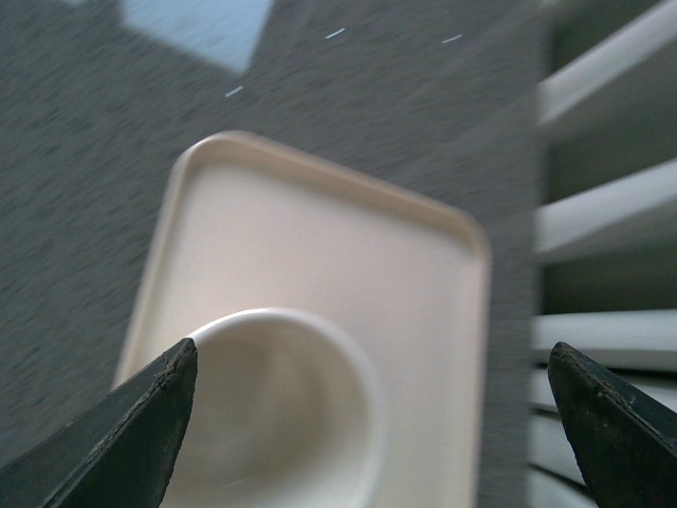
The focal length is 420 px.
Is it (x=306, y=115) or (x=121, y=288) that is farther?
(x=306, y=115)

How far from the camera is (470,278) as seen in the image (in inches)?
13.37

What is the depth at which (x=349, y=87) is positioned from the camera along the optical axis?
32.9 cm

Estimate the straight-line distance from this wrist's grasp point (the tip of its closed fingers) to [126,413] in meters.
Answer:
0.053

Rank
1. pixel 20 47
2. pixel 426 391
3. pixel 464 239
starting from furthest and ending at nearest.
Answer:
pixel 464 239, pixel 426 391, pixel 20 47

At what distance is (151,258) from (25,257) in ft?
0.216

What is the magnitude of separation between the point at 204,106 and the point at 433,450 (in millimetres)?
292

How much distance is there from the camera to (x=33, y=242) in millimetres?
231

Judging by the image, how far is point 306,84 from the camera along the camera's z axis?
1.033 feet

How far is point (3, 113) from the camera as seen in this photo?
23.4cm

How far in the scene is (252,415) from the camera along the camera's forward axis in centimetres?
24.1

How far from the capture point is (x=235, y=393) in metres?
0.238

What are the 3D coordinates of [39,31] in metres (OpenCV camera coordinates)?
(-0.178, -0.136, 0.249)

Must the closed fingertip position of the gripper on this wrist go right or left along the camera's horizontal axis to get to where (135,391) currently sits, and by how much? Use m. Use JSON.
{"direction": "left", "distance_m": 0.046}

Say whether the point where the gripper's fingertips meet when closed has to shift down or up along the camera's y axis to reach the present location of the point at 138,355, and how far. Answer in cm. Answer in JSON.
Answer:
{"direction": "down", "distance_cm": 2.9}

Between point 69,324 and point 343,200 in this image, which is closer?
point 69,324

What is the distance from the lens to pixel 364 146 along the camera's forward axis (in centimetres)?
32.6

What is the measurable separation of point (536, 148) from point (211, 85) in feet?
0.861

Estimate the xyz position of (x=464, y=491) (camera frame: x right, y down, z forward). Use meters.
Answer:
(0.092, 0.170, 0.305)

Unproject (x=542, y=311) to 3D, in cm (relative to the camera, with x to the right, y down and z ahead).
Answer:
(15.8, 4.1, 32.5)

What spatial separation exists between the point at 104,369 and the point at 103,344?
1.4cm

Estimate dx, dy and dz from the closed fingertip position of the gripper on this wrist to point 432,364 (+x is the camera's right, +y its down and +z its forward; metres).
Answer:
(0.063, 0.058, 0.220)

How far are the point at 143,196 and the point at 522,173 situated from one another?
28.8 centimetres

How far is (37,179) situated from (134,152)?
0.179ft

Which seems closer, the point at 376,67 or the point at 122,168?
the point at 122,168

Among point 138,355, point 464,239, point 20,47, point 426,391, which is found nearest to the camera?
point 138,355

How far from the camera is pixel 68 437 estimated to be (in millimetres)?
67
